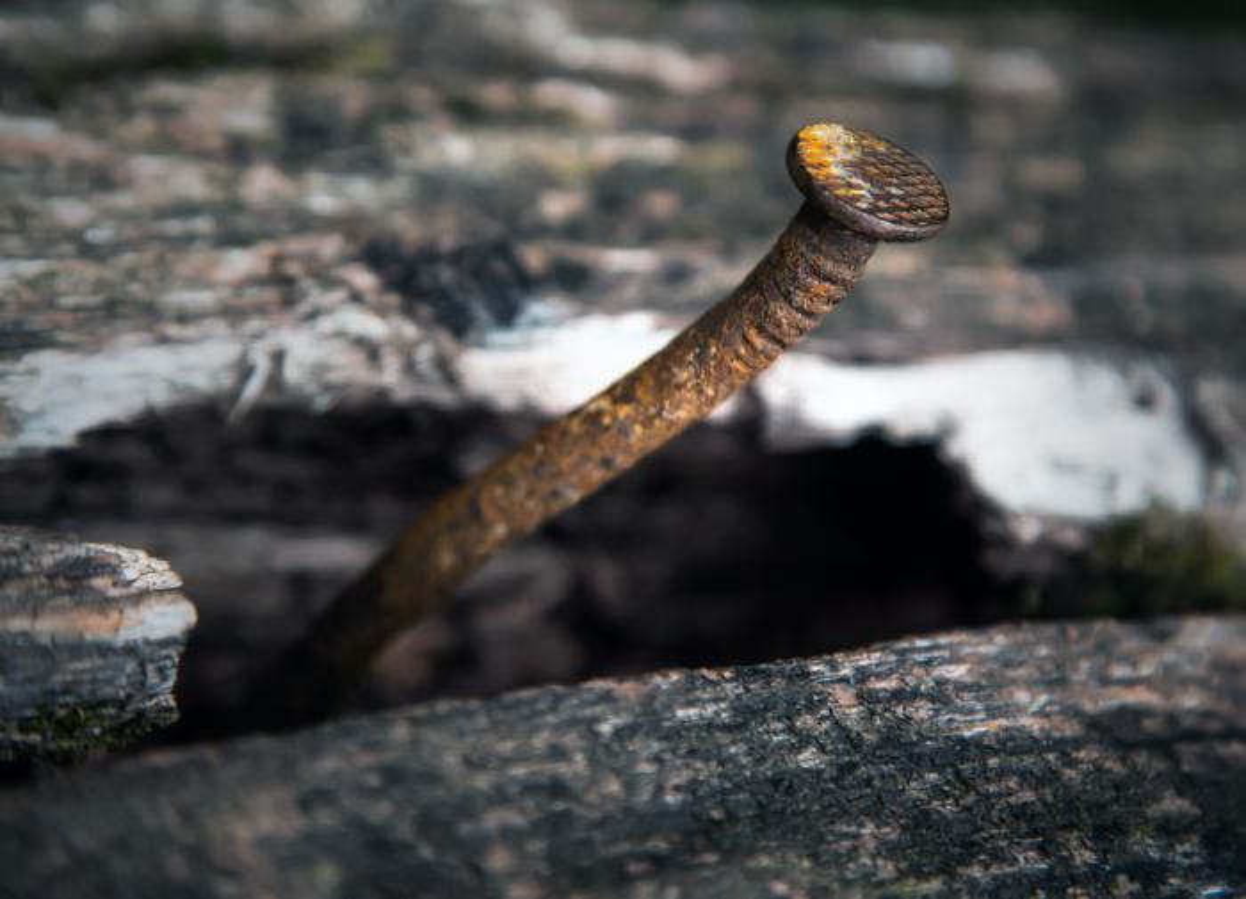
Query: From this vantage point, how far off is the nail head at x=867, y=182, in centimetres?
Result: roughly 8.7 centimetres
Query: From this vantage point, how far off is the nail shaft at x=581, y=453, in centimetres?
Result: roughly 9.6 centimetres
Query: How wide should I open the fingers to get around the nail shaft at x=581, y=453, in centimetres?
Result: roughly 0.4 centimetres
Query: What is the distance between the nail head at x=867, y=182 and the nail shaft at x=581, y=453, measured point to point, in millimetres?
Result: roughly 23 millimetres
